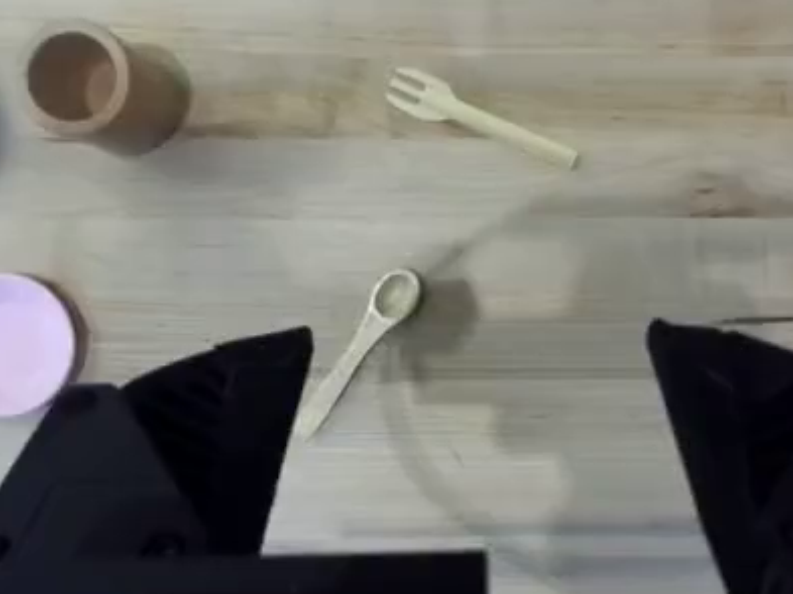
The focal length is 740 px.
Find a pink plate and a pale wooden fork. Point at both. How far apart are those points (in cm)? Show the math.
Pink plate: pixel (1, 342), depth ≈ 41.4 cm
Pale wooden fork: pixel (477, 118), depth ≈ 41.3 cm
Difference across the image ≈ 29.6 cm
Depth difference = 41.4 − 41.3 = 0.1 cm
Straight-line distance = √(difference across the image² + depth difference²) = √(29.6² + 0.1²) = 29.6 cm
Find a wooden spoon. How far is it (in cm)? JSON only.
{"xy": [356, 350], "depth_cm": 41.5}
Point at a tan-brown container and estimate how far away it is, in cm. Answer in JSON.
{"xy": [83, 83], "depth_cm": 40.4}
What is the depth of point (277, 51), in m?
0.42
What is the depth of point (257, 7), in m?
0.42
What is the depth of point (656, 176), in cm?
41.7
